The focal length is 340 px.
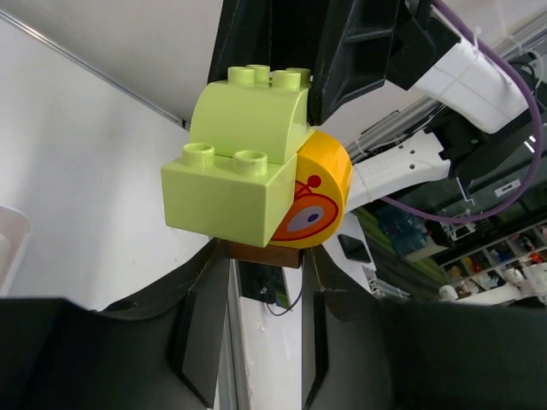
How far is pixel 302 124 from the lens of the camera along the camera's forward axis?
0.351 ft

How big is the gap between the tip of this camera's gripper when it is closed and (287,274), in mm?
495

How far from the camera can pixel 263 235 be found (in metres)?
0.090

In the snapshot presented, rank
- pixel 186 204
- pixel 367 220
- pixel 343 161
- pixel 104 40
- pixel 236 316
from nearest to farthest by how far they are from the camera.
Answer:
pixel 186 204, pixel 343 161, pixel 236 316, pixel 104 40, pixel 367 220

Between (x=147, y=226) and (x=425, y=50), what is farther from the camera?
(x=147, y=226)

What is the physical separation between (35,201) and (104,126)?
16.9 centimetres

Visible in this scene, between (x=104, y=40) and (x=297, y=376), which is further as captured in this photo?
(x=104, y=40)

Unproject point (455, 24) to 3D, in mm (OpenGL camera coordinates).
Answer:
(175, 177, -320)

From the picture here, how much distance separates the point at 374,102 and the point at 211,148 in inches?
28.78

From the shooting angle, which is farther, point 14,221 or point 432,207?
point 432,207

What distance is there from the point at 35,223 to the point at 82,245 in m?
0.049

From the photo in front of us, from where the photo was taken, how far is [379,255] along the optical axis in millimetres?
3824

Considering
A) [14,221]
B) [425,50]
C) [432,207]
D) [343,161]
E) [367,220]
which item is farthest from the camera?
[432,207]

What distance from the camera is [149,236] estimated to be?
1.437 ft

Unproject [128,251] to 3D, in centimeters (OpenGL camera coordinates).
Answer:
(-17.4, -5.2, -40.1)

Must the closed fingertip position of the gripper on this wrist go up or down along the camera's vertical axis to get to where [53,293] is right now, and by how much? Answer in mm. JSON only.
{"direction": "down", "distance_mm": 64}

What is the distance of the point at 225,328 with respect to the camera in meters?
0.455

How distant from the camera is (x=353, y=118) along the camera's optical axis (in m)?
0.772

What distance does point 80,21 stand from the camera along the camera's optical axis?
51.4 centimetres

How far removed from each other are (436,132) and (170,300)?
471mm

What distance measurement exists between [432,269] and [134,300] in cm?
615.2

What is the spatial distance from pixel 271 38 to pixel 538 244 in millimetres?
6036

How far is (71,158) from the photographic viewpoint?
1.332 feet

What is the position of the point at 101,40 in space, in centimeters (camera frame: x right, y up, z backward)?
(-28.0, 27.3, -54.0)

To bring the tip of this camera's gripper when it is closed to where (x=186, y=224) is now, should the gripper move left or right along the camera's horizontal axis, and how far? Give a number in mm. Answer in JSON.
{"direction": "left", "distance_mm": 19}

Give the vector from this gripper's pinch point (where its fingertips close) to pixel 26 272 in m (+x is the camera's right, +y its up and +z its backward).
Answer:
(-0.222, -0.043, -0.156)

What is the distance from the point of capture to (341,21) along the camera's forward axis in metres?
0.114
